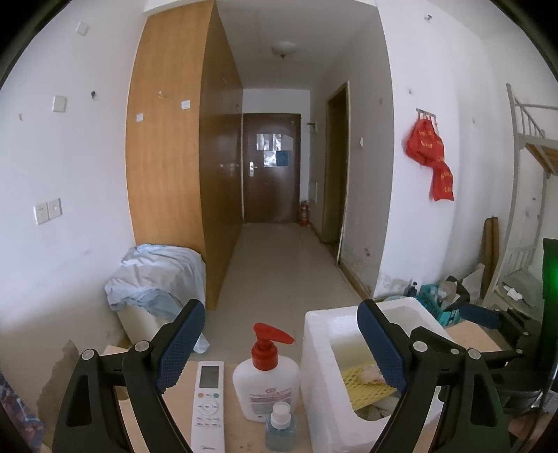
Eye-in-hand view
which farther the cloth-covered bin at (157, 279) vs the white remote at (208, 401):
The cloth-covered bin
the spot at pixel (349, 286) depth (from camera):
1.9 m
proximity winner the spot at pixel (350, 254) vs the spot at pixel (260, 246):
The spot at pixel (350, 254)
